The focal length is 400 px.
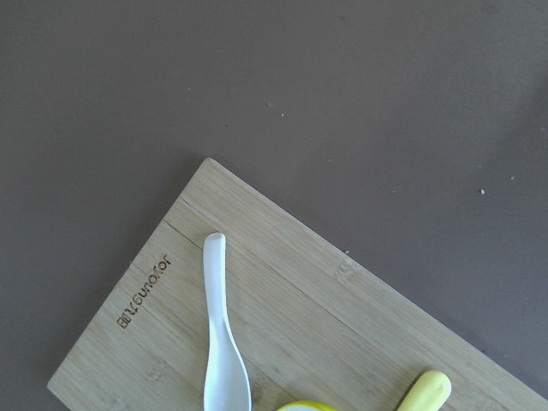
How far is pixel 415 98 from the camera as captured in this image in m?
0.31

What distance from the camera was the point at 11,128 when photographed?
37.7cm

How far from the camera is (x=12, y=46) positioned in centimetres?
38.4

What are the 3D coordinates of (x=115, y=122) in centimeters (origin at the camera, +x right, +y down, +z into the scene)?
(-14.5, -7.4, 35.8)

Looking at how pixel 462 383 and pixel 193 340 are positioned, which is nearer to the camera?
pixel 462 383

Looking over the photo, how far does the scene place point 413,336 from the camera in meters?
0.28

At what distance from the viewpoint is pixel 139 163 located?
0.35 metres

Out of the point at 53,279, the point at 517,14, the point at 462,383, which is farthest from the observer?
the point at 53,279

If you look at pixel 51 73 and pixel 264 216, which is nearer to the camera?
pixel 264 216

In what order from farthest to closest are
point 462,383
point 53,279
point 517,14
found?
point 53,279
point 517,14
point 462,383

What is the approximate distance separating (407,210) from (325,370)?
13.5cm

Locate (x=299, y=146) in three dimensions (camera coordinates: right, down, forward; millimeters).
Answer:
(20, -47, 325)

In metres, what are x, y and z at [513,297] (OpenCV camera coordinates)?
(0.174, 0.068, 0.288)

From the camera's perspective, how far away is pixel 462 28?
0.31 metres

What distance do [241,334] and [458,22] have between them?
0.30 metres

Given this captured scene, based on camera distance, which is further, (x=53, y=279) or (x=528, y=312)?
(x=53, y=279)

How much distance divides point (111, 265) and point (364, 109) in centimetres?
25.3

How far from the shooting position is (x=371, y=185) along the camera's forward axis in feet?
1.02

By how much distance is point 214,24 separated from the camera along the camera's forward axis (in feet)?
1.14

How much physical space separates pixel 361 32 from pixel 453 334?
0.24m

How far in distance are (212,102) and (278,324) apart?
19.3 centimetres

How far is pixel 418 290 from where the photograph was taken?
0.30 meters

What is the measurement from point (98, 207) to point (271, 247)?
0.16 metres
